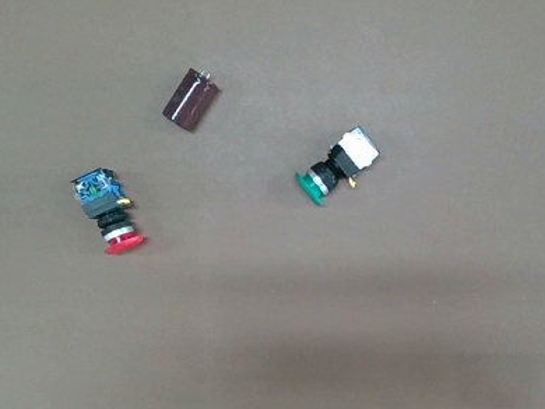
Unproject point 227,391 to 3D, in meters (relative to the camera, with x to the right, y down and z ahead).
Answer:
(-0.047, 0.196, 0.554)

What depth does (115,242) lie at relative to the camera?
53.3 centimetres

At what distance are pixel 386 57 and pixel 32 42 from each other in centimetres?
34.0

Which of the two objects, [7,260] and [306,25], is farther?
[7,260]

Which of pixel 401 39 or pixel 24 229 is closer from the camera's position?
pixel 401 39

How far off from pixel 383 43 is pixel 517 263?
0.252 meters

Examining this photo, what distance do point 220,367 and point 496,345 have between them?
0.938ft

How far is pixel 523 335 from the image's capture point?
20.51 inches

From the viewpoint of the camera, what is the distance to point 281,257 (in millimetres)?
542

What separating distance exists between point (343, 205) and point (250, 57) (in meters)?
0.167

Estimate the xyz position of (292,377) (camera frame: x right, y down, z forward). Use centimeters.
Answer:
(2.1, 18.0, 54.7)

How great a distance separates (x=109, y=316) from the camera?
0.563 m

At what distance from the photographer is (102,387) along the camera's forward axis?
1.862ft

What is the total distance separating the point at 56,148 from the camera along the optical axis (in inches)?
22.04

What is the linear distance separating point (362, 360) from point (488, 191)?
0.694ft

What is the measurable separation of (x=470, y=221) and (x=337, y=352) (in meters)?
0.188

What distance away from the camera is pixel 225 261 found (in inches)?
21.58

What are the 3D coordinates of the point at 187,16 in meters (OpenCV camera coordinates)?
(-0.079, -0.177, 0.540)

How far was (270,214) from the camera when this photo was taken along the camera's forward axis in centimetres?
54.1

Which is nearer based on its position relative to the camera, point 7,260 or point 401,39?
point 401,39

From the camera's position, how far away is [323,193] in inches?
20.04
